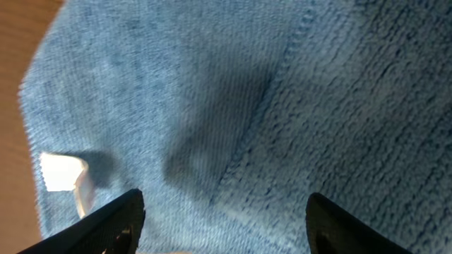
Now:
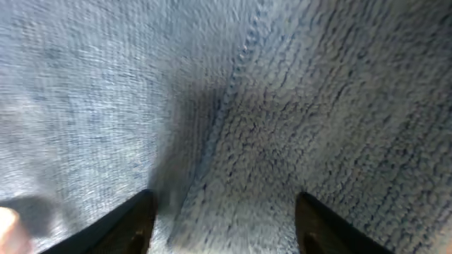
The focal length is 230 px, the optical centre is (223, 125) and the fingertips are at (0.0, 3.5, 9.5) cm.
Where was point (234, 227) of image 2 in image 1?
[273, 191]
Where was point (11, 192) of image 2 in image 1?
[82, 146]
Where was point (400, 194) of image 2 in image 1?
[445, 174]
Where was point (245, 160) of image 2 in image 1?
[289, 129]
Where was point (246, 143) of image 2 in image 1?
[292, 113]
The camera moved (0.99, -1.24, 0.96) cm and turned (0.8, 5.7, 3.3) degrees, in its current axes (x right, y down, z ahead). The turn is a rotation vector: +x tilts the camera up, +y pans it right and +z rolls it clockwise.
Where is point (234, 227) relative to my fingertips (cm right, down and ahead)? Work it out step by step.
In image 1: (273, 191)
Lens distortion: small
With the camera's turn undone = (273, 191) rotated by (-0.8, -5.7, -3.3) degrees = (253, 191)
Shift in y = 191 - 227 = -36 px
Pixels from centre = 191 - 125 = 66 px
Depth = (focal length · move down - pixels from centre · move ahead) / shift = (230 · (-1.24) - 66 · 0.96) / (-36) = (-285.2 - 63.36) / (-36) = -348.56 / (-36) = 9.7 cm
Right of the camera = (x - centre x) · depth / focal length = (234 - 223) · 9.7 / 230 = 0.5 cm
Down from the camera = (y - centre y) · depth / focal length = (227 - 125) · 9.7 / 230 = 4.3 cm
From the fingertips = (right, down, depth) - fingertips = (0.5, 4.3, 9.7) - (0.0, 3.5, 9.5) = (0.5, 0.8, 0.2) cm
Would the fingertips close on that exact spot? yes
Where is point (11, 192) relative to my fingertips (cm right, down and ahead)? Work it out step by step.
In image 1: (82, 146)
Lens distortion: small
With the camera's turn undone = (82, 146) rotated by (-0.8, -5.7, -3.3) degrees = (50, 160)
Shift in x = 50 - 11 = 39 px
Pixels from centre = 50 - 223 = -173 px
Depth = (focal length · move right - pixels from centre · move ahead) / shift = (230 · 0.99 - (-173) · 0.96) / 39 = (227.7 - (-166.08)) / 39 = 393.78 / 39 = 10.1 cm
Right of the camera = (x - centre x) · depth / focal length = (11 - 223) · 10.1 / 230 = -9.3 cm
Down from the camera = (y - centre y) · depth / focal length = (192 - 125) · 10.1 / 230 = 2.9 cm
From the fingertips = (right, down, depth) - fingertips = (-9.3, 2.9, 10.1) - (0.0, 3.5, 9.5) = (-9.3, -0.6, 0.6) cm
Would the fingertips close on that exact spot? no
